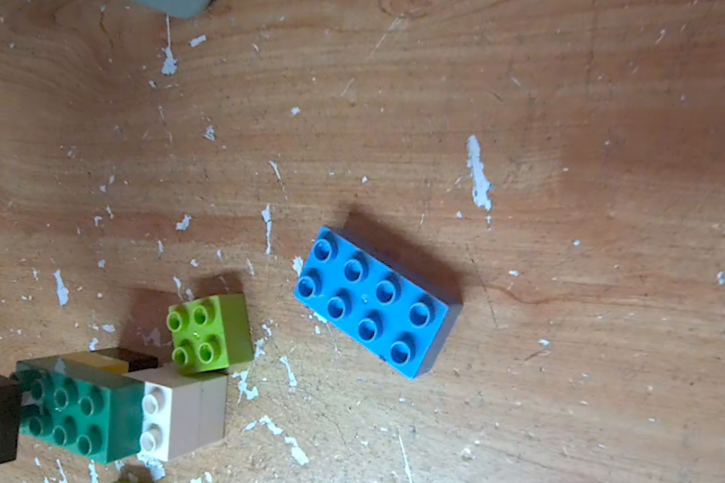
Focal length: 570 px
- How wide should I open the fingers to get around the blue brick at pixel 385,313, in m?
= 0.030
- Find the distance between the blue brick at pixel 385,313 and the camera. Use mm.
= 224
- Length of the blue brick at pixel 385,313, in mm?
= 66
